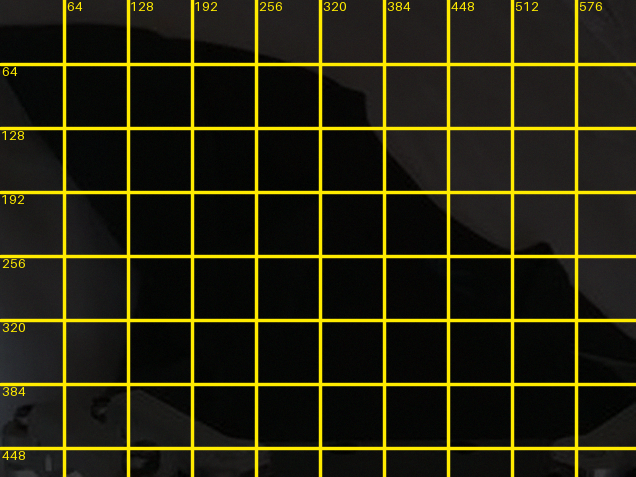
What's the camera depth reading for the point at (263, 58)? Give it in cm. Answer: approximately 39.2 centimetres
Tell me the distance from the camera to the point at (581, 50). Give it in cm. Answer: approximately 100.8 centimetres
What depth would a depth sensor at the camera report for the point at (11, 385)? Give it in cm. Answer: approximately 22.6 centimetres
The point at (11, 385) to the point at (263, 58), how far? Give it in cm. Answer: approximately 21.6 centimetres
